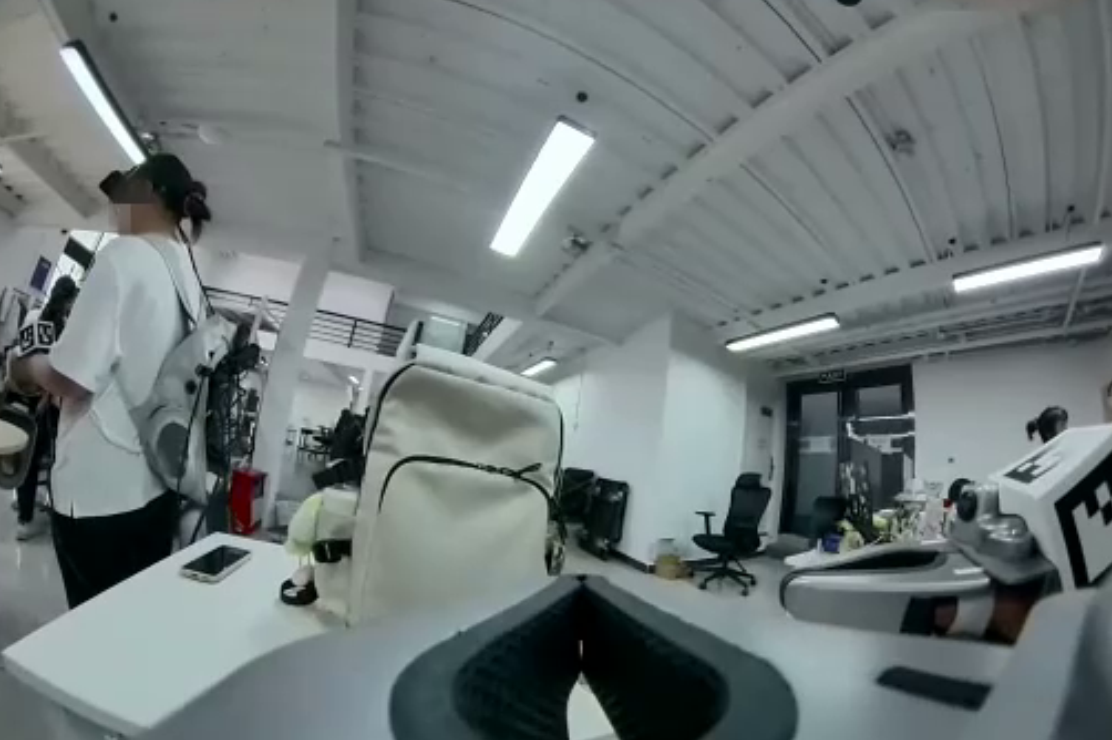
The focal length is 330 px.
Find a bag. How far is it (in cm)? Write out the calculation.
Location: (464, 437)
Endpoints: (364, 481), (553, 505)
Apparent size = sqrt((553 - 364)^2 + (505 - 481)^2) = 191 px
Real size: about 26.5 cm
Depth = focal length * real size / apparent size = 330 * 26.5 / 191 = 45.8 cm
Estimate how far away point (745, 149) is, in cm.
138.8
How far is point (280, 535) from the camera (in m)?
2.456
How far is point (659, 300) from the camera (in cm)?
345.3
